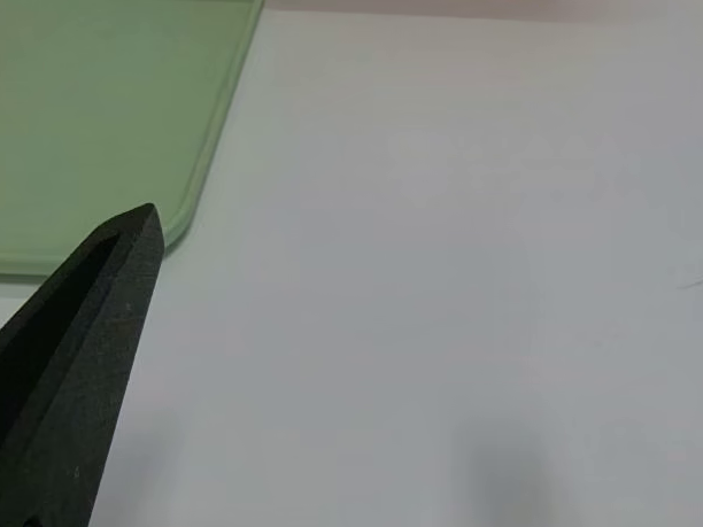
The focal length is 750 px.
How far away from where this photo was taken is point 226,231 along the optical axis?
284mm

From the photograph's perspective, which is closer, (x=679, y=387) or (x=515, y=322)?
(x=679, y=387)

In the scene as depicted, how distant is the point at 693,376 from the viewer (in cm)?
23.4

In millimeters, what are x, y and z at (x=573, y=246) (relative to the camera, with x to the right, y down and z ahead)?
(84, -7, 279)

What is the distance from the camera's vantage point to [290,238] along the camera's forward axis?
282 mm

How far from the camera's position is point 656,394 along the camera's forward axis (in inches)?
9.01

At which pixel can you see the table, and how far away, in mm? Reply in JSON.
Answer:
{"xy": [464, 129], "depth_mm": 335}

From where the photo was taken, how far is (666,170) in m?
0.314

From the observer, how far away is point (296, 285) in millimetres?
263

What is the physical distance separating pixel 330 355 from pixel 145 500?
0.231ft

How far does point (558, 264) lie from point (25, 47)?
0.942 ft

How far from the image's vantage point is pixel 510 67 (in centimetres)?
37.8

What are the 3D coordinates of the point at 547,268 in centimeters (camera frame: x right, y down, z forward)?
(7.2, 0.2, 27.0)

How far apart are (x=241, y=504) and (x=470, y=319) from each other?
0.318 feet

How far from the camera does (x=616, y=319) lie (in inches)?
9.90

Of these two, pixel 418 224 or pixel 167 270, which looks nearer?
pixel 167 270

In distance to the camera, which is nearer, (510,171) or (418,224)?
(418,224)

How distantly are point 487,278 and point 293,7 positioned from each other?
0.769 ft
